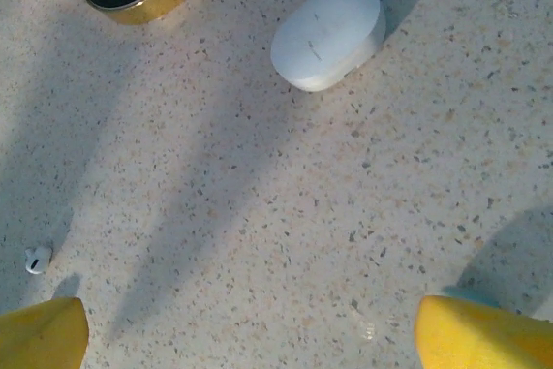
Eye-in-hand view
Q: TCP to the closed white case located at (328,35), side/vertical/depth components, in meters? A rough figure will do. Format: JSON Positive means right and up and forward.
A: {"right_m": 0.04, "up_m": 0.05, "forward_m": 0.13}
